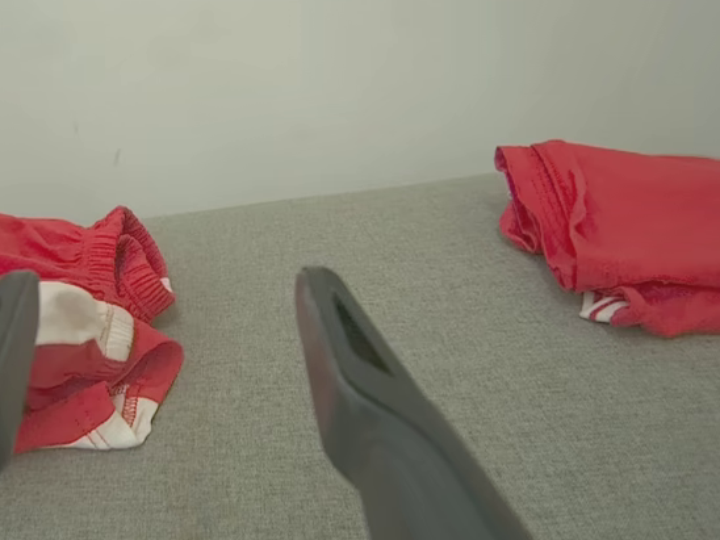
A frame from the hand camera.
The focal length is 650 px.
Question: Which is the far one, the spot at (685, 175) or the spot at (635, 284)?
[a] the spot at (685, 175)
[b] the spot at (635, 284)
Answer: [a]

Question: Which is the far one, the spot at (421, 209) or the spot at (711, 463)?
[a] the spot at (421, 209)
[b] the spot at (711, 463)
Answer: [a]

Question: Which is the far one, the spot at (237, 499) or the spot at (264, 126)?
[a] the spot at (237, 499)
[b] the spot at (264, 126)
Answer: [b]

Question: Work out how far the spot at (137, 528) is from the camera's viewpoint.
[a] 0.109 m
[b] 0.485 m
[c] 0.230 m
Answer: [c]

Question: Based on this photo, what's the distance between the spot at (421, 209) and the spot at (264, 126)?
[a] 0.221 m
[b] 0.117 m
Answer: [a]

